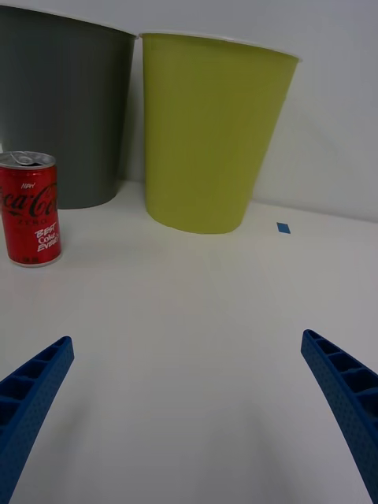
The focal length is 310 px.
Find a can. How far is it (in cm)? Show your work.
Location: (31, 207)
Opposite edges: (26, 152), (33, 265)
Size in the image = √((33 − 26)² + (265 − 152)²) = 113 px
True size ≈ 11.0 cm
Depth = focal length × true size / size in the image = 310 × 11.0 / 113 = 30.2 cm
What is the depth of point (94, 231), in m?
0.40
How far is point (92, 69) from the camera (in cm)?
35.8
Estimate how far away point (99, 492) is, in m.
0.16
